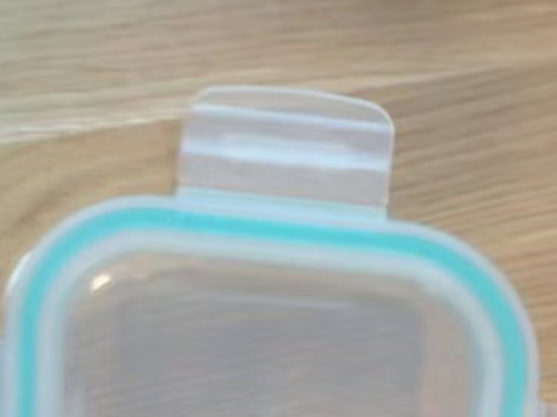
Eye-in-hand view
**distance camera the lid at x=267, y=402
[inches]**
Around 11.1 in

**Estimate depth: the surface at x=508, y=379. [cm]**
Around 27.8 cm

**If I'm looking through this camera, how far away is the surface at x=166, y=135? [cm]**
Around 27.9 cm

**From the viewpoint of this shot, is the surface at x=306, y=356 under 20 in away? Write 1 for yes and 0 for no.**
1

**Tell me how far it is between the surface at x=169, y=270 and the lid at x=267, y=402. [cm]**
Around 5.1 cm

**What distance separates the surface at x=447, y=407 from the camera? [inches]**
Around 11.1 in

